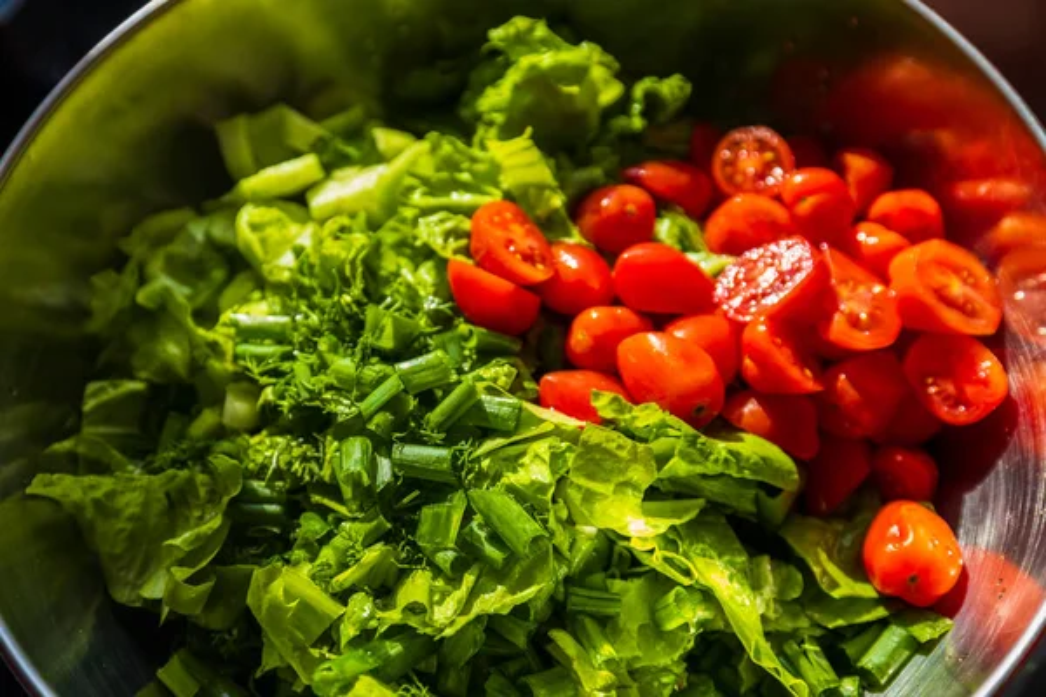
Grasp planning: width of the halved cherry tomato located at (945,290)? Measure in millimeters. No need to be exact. Roughly 20 millimetres
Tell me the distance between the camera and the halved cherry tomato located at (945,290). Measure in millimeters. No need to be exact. Roughly 358 millimetres
